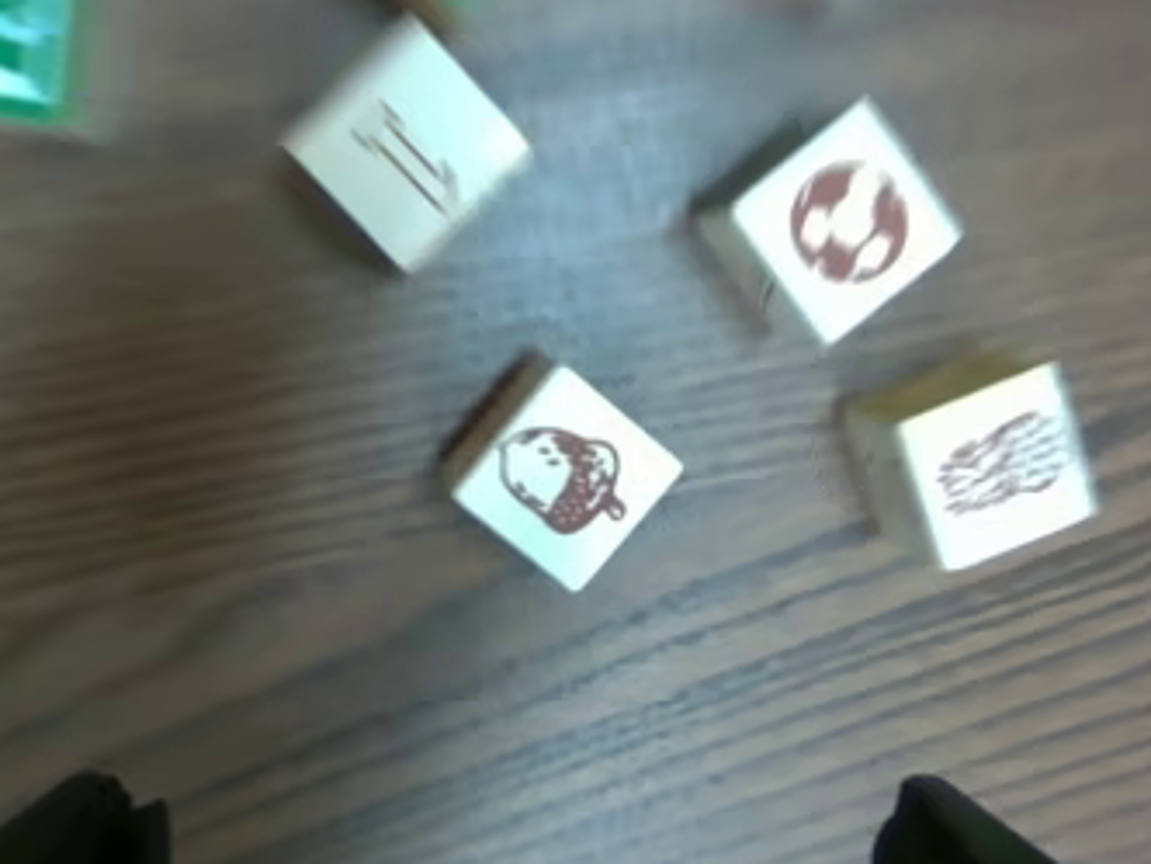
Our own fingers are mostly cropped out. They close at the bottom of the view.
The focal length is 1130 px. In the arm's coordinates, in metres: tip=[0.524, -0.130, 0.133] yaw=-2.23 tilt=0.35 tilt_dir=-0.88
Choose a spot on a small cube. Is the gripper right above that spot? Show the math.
Small cube: at (559, 473)
Going straight down, the gripper lands at: (423, 527)
Error right in the image ≈ 0.023 m
Error up in the image ≈ 0.016 m
Image right, in the arm's axes = (cos(yaw), sin(yaw)) = (cos(-2.23), sin(-2.23)) = (-0.612, -0.790)
Image up, in the arm's axes = (-sin(yaw), cos(yaw)) = (0.790, -0.612)
Move = error right × image right + error up × image up = 0.023 × (-0.612, -0.790) + 0.016 × (0.790, -0.612) = (-0.001, -0.028) m
Target = tip + move = (0.524, -0.130) + (-0.001, -0.028) = (0.523, -0.158) m
Distance to move = √((-0.001)² + (-0.028)²) = 0.028 m
Lined up (within 0.02 m)? 0.028 ≥ 0.02, so no
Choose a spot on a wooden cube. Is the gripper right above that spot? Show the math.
Wooden cube: at (403, 144)
Going straight down, the gripper lands at: (423, 527)
Error right in the image ≈ -0.005 m
Error up in the image ≈ 0.071 m
Image right, in the arm's axes = (cos(yaw), sin(yaw)) = (cos(-2.23), sin(-2.23)) = (-0.612, -0.790)
Image up, in the arm's axes = (-sin(yaw), cos(yaw)) = (0.790, -0.612)
Move = error right × image right + error up × image up = -0.005 × (-0.612, -0.790) + 0.071 × (0.790, -0.612) = (0.059, -0.040) m
Target = tip + move = (0.524, -0.130) + (0.059, -0.040) = (0.583, -0.170) m
Distance to move = √(0.059² + (-0.040)²) = 0.071 m
Lined up (within 0.02 m)? 0.071 ≥ 0.02, so no
